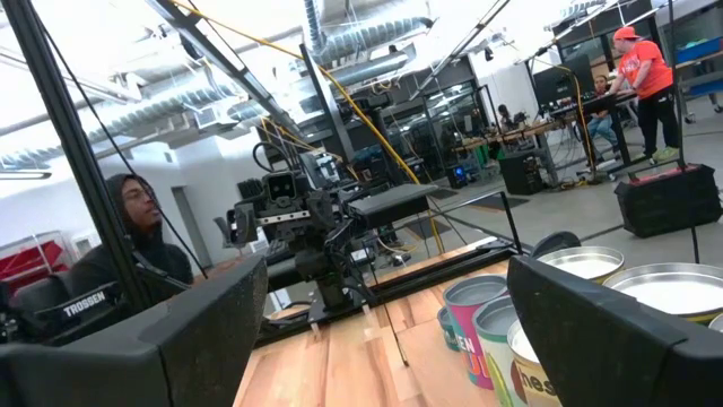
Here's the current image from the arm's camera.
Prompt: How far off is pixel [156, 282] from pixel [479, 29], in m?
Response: About 5.17 meters

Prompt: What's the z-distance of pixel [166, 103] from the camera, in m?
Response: About 4.34 meters

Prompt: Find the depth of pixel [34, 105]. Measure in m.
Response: About 3.70 meters

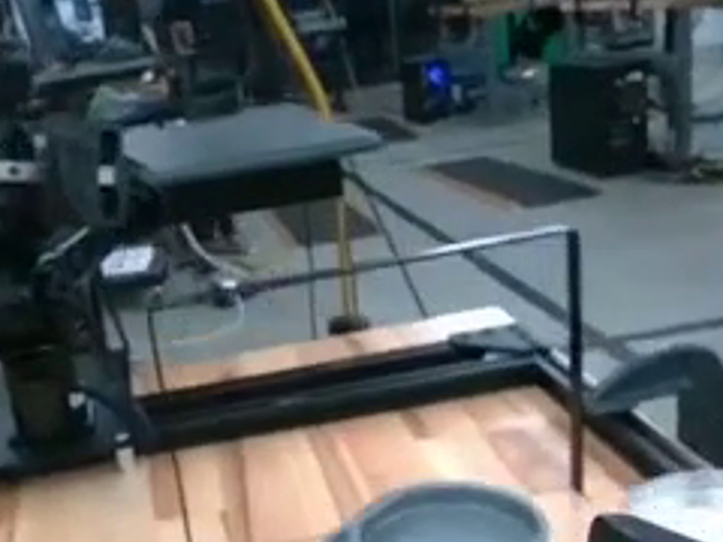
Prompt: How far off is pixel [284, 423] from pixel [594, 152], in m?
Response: About 4.42 meters

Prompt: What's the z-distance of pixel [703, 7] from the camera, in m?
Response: About 4.34 meters

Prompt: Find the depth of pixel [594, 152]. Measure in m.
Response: About 4.94 meters

